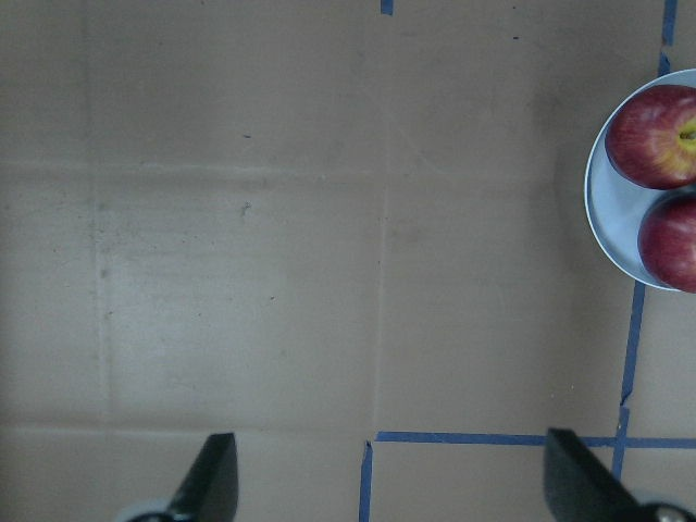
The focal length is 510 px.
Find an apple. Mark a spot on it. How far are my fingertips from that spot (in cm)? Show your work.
Where the fingertips would meet: pixel (387, 444), depth ≈ 16.0 cm
Apple: pixel (650, 135), depth ≈ 35.8 cm
Ahead = object depth - fingertip depth = 35.8 - 16.0 = 19.8 cm
Right of the fingertips ≈ 20.2 cm
Down from the fingertips ≈ -14.8 cm
Distance = √(ahead² + right² + down²) = √(19.8² + 20.2² + (-14.8)²) = 31.9 cm
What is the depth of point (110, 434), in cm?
46.5
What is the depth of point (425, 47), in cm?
41.4
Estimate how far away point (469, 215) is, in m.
0.436
